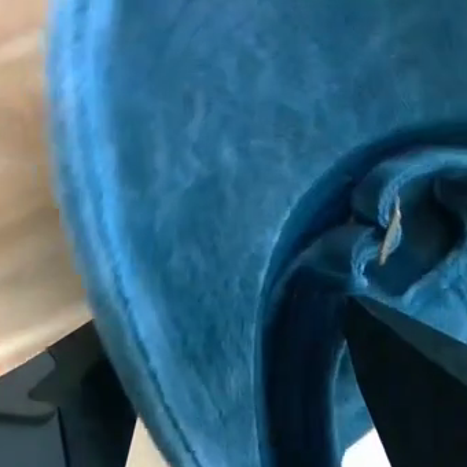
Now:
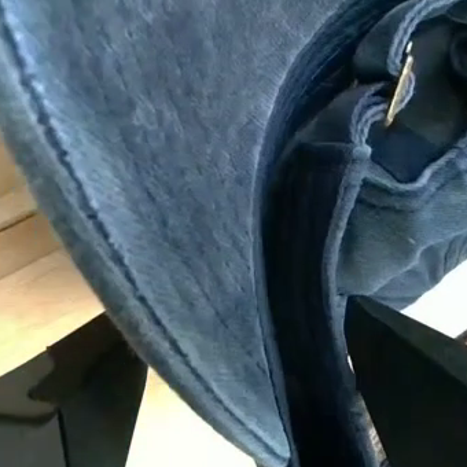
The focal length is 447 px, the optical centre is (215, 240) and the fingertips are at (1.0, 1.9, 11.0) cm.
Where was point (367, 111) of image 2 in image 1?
[363, 250]
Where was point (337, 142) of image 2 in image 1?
[338, 272]
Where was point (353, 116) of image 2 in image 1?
[353, 252]
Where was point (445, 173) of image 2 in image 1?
[429, 290]
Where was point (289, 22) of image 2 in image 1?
[293, 174]
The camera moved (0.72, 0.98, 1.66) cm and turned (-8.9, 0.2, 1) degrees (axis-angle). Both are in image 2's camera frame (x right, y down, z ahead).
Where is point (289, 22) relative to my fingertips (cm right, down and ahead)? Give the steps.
Same point in image 1: (293, 174)
Lens distortion: small
Corrected for the turn = (293, 174) rotated by (8.9, -0.2, -1) degrees = (292, 99)
Disparity in y = 99 - 22 = 77 px
Pixels from centre = 99 - 240 = -141 px
Depth = (focal length × move down - pixels from centre × move ahead) / disparity = (447 × 0.98 - (-141) × 1.66) / 77 = (438.06 - (-234.06)) / 77 = 672.12 / 77 = 8.7 cm
Right of the camera = (x - centre x) × depth / focal length = (289 - 215) × 8.7 / 447 = 1.4 cm
Down from the camera = (y - centre y) × depth / focal length = (22 - 240) × 8.7 / 447 = -4.2 cm
Offset = (right, down, depth) - fingertips = (1.4, -4.2, 8.7) - (1.0, 1.9, 11.0) = (0.4, -6.1, -2.3) cm
Would closing now pinch that exact spot? no
